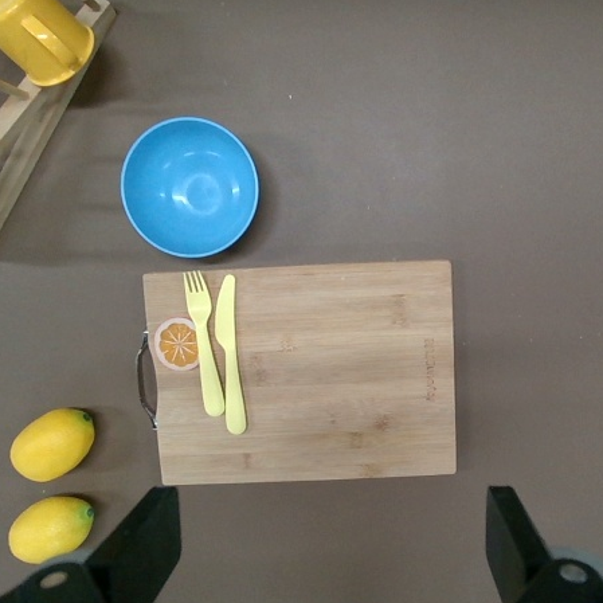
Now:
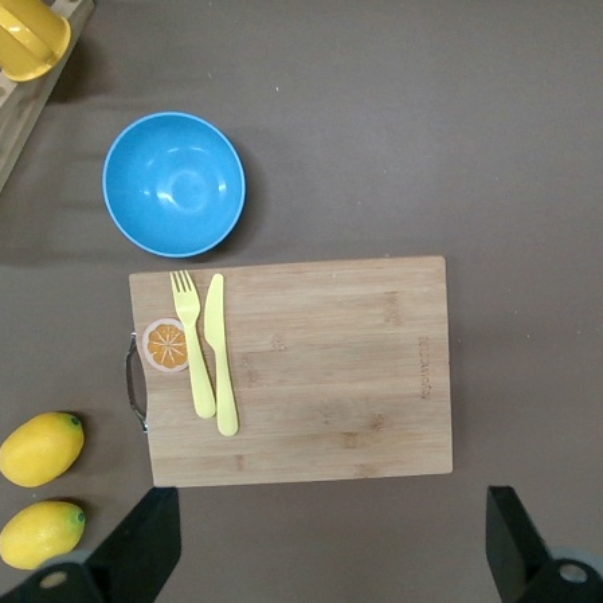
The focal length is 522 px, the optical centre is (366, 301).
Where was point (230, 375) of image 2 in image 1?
[239, 374]
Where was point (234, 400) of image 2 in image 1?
[243, 399]
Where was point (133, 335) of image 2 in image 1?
[145, 333]
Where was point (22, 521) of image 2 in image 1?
[32, 515]
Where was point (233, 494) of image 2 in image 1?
[239, 493]
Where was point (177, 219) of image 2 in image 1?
[191, 221]
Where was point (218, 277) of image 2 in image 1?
[229, 278]
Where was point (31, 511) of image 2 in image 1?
[41, 505]
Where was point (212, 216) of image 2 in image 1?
[225, 219]
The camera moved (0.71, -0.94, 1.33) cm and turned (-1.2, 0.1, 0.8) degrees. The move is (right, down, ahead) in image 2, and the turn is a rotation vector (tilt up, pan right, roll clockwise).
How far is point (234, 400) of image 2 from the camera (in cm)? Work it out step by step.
Match in image 1: (243, 399)
Lens distortion: small
With the camera's turn undone = (243, 399) rotated by (1.2, -0.1, -0.8) degrees = (244, 389)
Parallax in y = 389 - 400 = -11 px
Pixels from centre = 389 - 301 = 88 px
Depth = (focal length * move down - pixels from centre * move ahead) / parallax = (522 * (-0.94) - 88 * 1.33) / (-11) = (-490.68 - 117.04) / (-11) = -607.72 / (-11) = 55.2 cm
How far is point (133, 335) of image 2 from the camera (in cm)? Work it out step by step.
Match in image 1: (145, 333)
Lens distortion: small
With the camera's turn undone = (145, 333) rotated by (1.2, -0.1, -0.8) degrees = (145, 325)
Parallax in x = 145 - 133 = 12 px
Pixels from centre = 145 - 366 = -221 px
Depth = (focal length * move right - pixels from centre * move ahead) / parallax = (522 * 0.71 - (-221) * 1.33) / 12 = (370.62 - (-293.93)) / 12 = 664.55 / 12 = 55.4 cm
